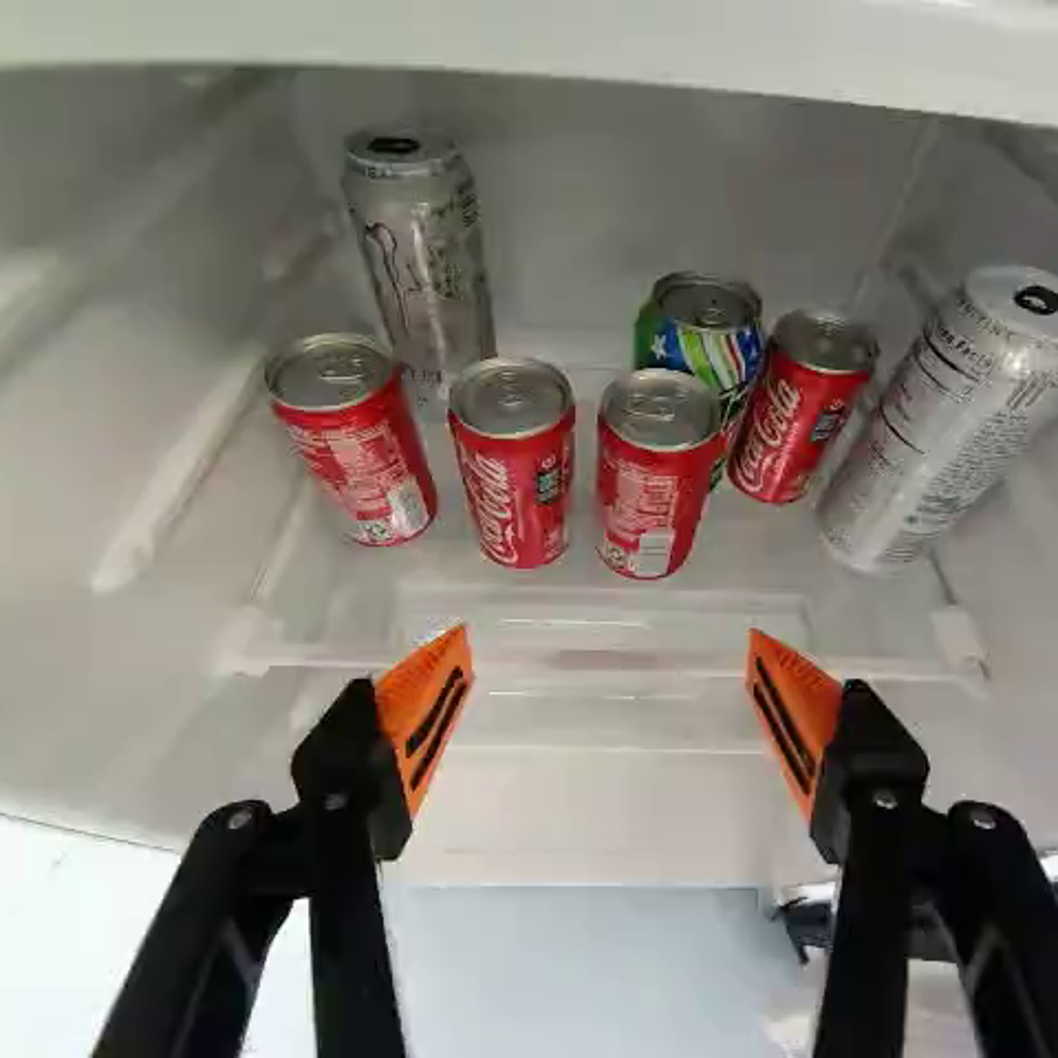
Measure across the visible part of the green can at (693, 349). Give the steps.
Physical size ≈ 6.7 cm
Endpoints: (636, 326), (758, 376)
Apparent size = √((758 − 636)² + (376 − 326)²) = 132 px
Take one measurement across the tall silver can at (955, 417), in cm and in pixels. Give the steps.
Physical size ≈ 6.3 cm
Endpoints: (899, 366), (1006, 464)
Apparent size = √((1006 − 899)² + (464 − 366)²) = 145 px
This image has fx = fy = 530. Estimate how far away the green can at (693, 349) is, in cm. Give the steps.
Distance from the camera = focal length × physical size ÷ apparent size = 530 × 6.7 ÷ 132 = 26.9 cm
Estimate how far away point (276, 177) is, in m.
0.280
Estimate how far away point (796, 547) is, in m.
0.323
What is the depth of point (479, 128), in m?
0.305
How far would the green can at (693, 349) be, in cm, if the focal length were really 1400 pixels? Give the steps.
Distance from the camera = focal length × physical size ÷ apparent size = 1400 × 6.7 ÷ 132 = 71.1 cm
